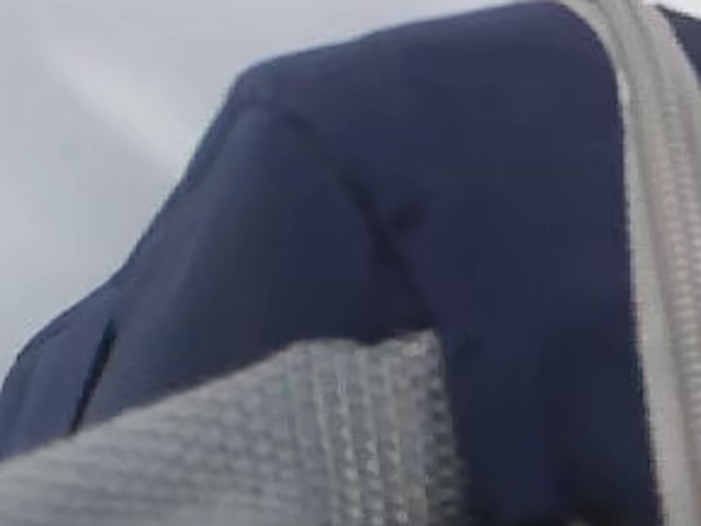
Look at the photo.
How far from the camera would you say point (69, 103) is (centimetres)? roughly 32.2 centimeters
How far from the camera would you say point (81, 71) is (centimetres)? roughly 32.7 centimeters
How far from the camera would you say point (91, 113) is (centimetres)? roughly 32.3 centimeters
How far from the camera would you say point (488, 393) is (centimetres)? roughly 11.0 centimeters
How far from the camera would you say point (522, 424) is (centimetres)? roughly 10.8 centimeters
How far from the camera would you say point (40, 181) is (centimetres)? roughly 31.1 centimeters
